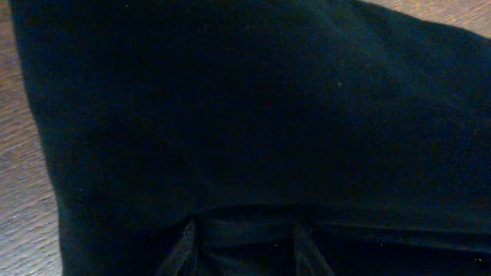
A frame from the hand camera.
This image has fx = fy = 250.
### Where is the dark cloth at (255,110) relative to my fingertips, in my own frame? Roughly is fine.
right by 0 centimeters, up by 4 centimeters, forward by 3 centimeters

